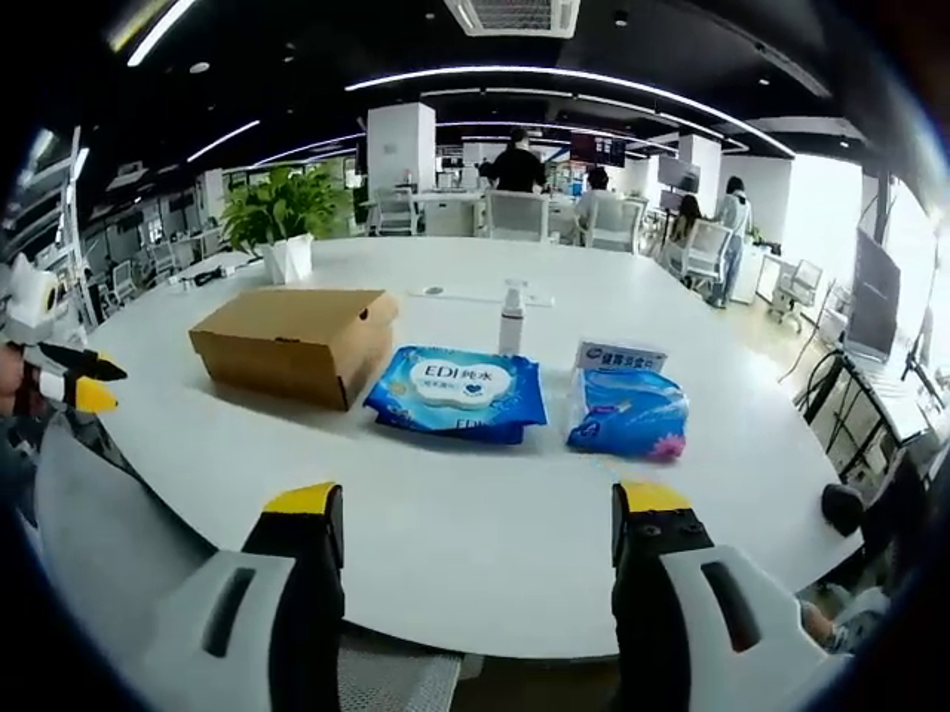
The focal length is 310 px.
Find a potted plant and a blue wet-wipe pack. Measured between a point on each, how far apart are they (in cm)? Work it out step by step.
Potted plant: at (275, 215), depth ≈ 57.0 cm
Blue wet-wipe pack: at (447, 392), depth ≈ 32.1 cm
Gap across the image ≈ 56.9 cm
Depth gap = 57.0 - 32.1 = 24.9 cm
Straight-line distance = sqrt(gap across the image^2 + depth gap^2) = sqrt(56.9^2 + 24.9^2) = 62.1 cm
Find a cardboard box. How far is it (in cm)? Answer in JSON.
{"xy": [305, 344], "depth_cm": 29.7}
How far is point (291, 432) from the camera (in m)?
0.31
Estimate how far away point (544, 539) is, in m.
0.22
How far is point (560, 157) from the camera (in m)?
5.33
